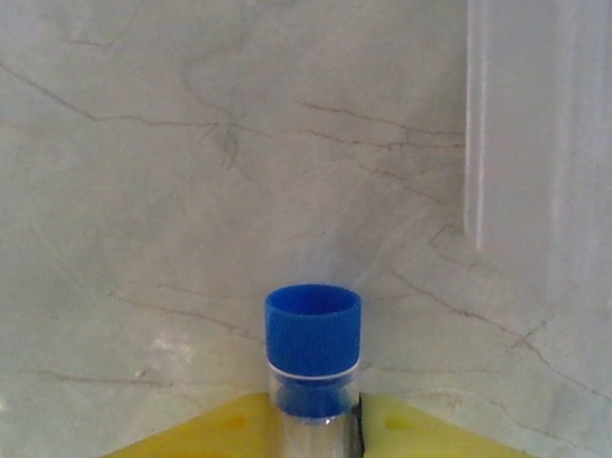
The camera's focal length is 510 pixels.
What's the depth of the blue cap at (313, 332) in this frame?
7.6 cm
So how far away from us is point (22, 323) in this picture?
9.4 cm
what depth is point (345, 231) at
8.8 cm
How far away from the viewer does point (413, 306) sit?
9.0 cm
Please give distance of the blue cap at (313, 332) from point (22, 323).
5.7 cm
